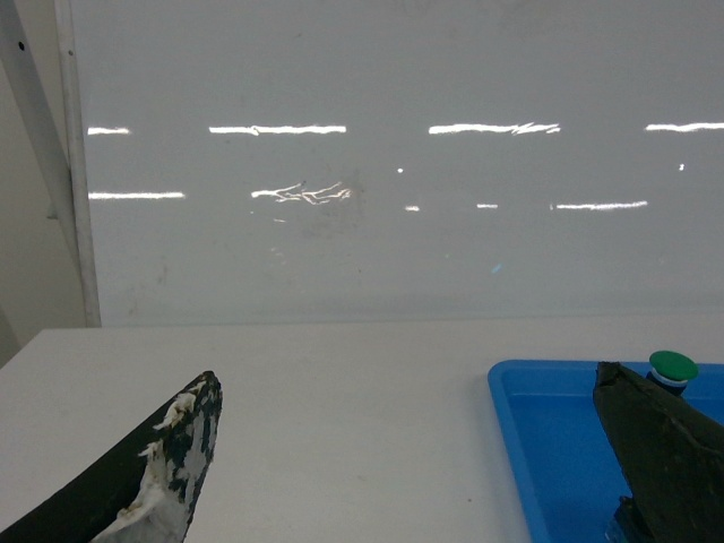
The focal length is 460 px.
How far does the spot at (71, 207) lie from the point of view of this shot?
A) 114 cm
B) 60 cm
C) 32 cm
B)
Which one's nearer, the green button at (673, 364) or the spot at (373, 53)?
A) the green button at (673, 364)
B) the spot at (373, 53)
A)
Give me the difference in range between the spot at (424, 177) and the spot at (370, 379), the first being farther.
A) 2 cm
B) 4 cm
C) 8 cm
C)
